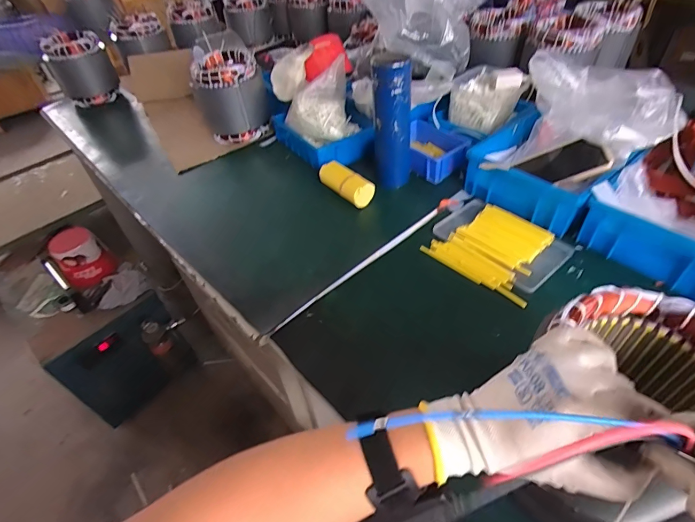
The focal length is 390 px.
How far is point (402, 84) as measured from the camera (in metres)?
0.621

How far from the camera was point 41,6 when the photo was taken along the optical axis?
68.80 inches

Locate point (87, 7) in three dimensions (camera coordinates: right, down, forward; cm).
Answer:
(-103.1, -100.3, 155.9)

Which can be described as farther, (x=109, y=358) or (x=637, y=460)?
(x=109, y=358)

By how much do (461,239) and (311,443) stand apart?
42.6 cm

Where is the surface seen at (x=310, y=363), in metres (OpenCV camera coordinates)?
(-0.059, 0.163, 0.624)

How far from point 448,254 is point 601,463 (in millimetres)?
391

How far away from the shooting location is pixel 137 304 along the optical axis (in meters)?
1.106

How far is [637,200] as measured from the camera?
55.3cm

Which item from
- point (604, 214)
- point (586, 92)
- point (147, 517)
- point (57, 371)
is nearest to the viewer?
point (147, 517)

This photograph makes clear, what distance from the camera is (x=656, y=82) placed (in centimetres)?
62.6

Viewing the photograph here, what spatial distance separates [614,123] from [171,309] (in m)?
1.538

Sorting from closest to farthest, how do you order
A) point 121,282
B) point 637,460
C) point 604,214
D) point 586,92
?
point 637,460, point 604,214, point 586,92, point 121,282

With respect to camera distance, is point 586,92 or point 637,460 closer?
point 637,460

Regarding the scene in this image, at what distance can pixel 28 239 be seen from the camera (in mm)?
1838

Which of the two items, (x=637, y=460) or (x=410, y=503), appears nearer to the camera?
(x=637, y=460)

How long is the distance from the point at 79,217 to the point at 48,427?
89.3 cm

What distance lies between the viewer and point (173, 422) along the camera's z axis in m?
1.350

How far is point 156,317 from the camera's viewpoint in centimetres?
116.2

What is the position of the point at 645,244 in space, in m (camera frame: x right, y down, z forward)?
(0.407, -0.023, 0.537)

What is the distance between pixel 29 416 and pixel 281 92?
1327 millimetres

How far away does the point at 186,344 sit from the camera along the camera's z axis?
1.344 metres

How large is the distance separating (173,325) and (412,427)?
3.439 ft
